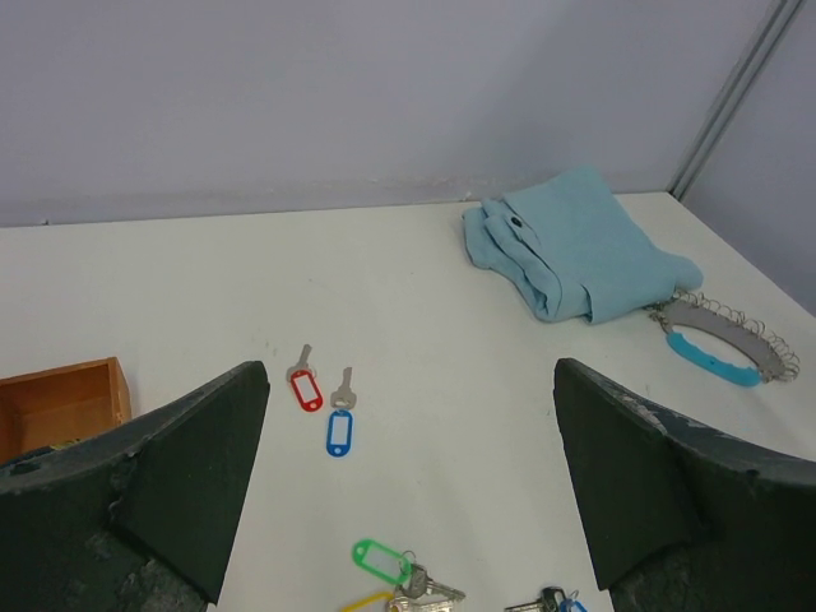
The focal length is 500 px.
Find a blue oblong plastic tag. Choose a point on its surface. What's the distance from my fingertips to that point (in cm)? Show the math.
Where the fingertips would meet: pixel (407, 369), depth: about 14.9 cm
Blue oblong plastic tag: pixel (341, 421), depth: about 47.4 cm
Forward = object depth - fingertip depth = 47.4 - 14.9 = 32.5 cm
Right of the fingertips: about -6.9 cm
Down from the fingertips: about 9.1 cm
Total distance = sqrt(forward^2 + right^2 + down^2) = sqrt(32.5^2 + (-6.9)^2 + 9.1^2) = 34.4 cm
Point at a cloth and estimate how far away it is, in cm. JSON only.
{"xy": [559, 236], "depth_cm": 69.0}
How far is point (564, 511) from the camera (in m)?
0.447
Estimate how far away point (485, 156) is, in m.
0.778
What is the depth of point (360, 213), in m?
0.725
